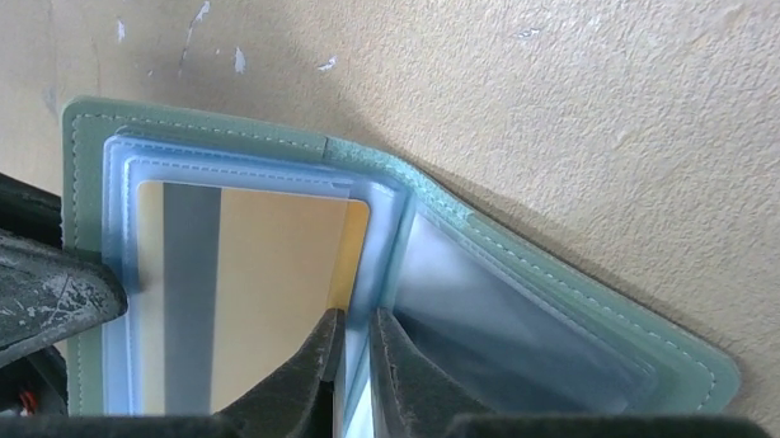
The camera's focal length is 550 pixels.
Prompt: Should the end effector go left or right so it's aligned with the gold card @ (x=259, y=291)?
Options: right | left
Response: left

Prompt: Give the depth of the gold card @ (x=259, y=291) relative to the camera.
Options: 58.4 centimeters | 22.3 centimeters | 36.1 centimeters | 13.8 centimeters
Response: 13.8 centimeters

